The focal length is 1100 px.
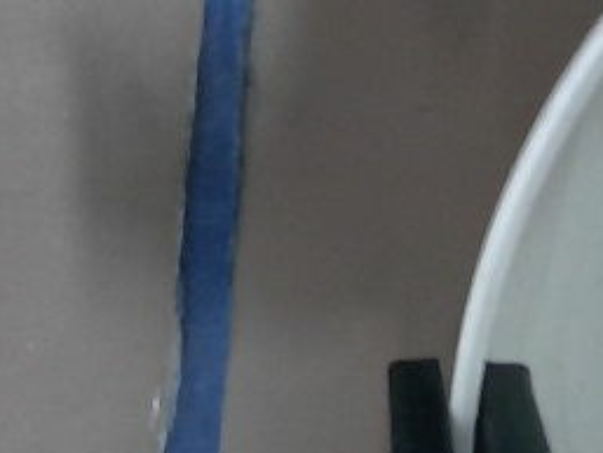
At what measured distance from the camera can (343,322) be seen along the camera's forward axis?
0.18 m

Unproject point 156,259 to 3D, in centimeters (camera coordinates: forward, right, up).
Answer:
(17.8, -2.3, -0.5)

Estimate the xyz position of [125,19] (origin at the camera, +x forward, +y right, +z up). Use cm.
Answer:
(16.1, -2.6, 3.0)

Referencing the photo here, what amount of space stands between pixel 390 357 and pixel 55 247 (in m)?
0.06

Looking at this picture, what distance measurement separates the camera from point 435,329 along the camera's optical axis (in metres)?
0.19

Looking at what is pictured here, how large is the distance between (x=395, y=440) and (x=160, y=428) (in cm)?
6.9

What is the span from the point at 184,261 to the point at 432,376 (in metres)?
0.05

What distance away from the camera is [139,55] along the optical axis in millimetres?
164

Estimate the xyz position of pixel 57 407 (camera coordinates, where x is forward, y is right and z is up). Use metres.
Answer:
(0.189, -0.040, -0.030)

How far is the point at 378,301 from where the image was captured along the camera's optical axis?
0.602 ft

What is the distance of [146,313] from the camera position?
0.18m

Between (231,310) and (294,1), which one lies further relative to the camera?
(231,310)

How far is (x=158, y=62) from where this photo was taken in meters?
0.16

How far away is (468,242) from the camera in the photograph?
0.18m

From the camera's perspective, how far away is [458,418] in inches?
5.66

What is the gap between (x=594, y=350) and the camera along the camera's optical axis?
0.17m

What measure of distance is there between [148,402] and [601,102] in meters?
0.09

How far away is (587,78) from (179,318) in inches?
3.12

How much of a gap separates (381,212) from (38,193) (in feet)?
0.17
